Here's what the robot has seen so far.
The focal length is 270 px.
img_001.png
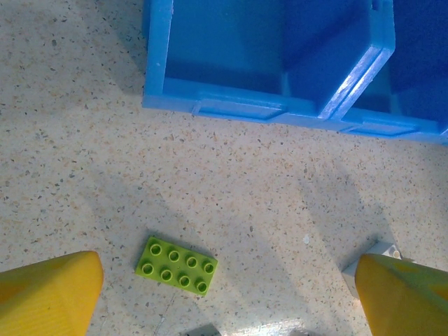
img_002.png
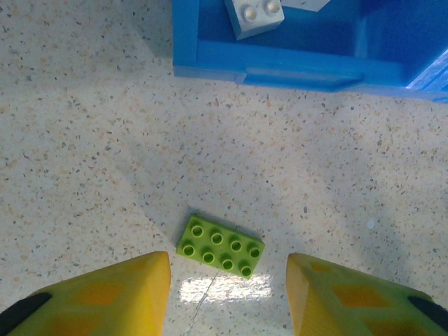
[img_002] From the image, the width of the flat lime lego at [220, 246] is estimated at 0.03 m.
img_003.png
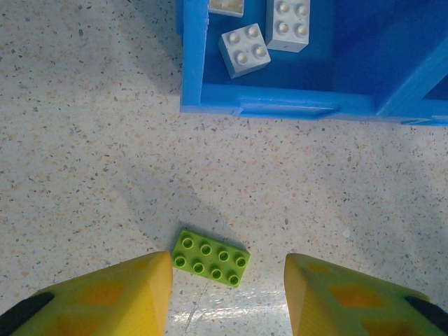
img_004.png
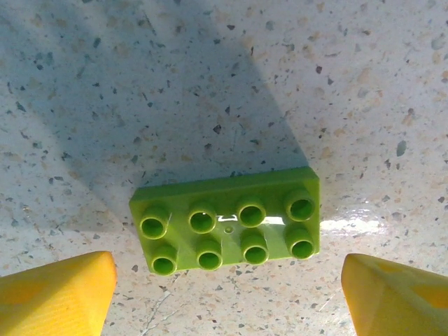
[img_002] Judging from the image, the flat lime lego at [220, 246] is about 0.06 m long.
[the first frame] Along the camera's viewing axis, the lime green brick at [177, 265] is 0.23 m out.
